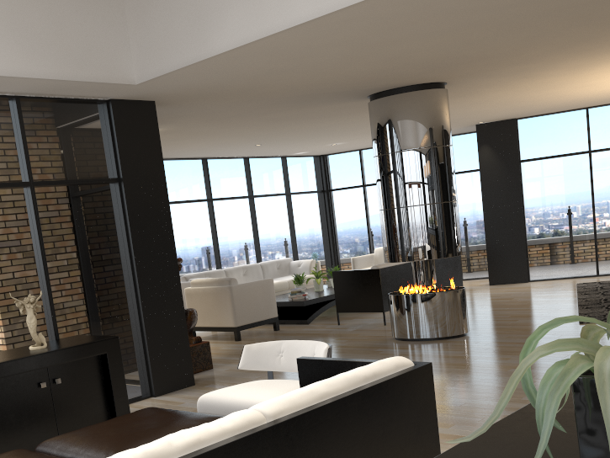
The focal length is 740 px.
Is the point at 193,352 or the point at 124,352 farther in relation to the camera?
the point at 193,352

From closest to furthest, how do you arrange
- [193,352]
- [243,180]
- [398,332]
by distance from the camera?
[193,352], [398,332], [243,180]

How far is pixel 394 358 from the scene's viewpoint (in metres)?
3.32

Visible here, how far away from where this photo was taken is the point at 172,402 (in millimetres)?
6543

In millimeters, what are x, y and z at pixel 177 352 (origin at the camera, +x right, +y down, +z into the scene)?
(-1233, 1183, 7062)

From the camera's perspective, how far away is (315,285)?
38.5 ft

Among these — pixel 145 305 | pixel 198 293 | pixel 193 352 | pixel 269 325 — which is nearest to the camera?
pixel 145 305

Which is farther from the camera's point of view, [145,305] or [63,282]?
[145,305]

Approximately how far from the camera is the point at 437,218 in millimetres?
8064

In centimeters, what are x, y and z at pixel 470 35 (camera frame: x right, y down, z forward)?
(130, -150, 609)

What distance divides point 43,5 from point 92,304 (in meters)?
2.44

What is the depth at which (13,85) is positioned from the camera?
5.83m

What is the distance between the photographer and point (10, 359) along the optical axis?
5162 millimetres

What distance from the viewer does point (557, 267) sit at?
495 inches

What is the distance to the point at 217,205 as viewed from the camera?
13.0 meters

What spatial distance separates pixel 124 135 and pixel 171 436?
4.88m

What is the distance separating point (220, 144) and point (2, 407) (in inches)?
261

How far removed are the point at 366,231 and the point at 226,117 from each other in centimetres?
669

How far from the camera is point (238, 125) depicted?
31.0 feet

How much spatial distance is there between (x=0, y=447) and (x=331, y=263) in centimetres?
1036

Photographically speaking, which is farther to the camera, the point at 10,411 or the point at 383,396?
the point at 10,411

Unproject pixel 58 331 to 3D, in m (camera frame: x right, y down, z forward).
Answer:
(-2.11, 0.87, 6.29)

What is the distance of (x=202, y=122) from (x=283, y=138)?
273 centimetres
